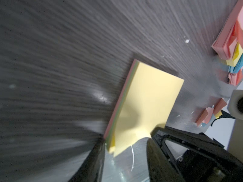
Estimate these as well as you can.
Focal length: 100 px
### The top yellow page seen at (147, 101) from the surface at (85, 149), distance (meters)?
Best guess: 0.067 m.

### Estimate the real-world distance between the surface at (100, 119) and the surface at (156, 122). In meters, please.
That's roughly 0.071 m.

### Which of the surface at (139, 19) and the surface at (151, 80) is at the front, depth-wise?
Pretty sure it's the surface at (139, 19).

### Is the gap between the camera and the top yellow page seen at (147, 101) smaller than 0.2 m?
Yes

